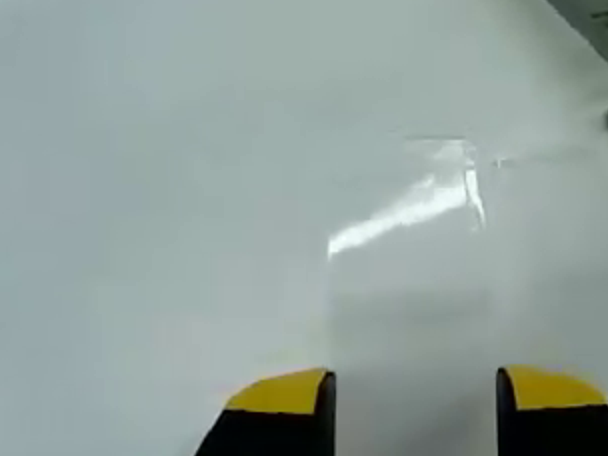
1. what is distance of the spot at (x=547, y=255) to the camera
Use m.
0.142
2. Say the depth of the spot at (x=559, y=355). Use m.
0.130
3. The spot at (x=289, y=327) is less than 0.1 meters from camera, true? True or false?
false
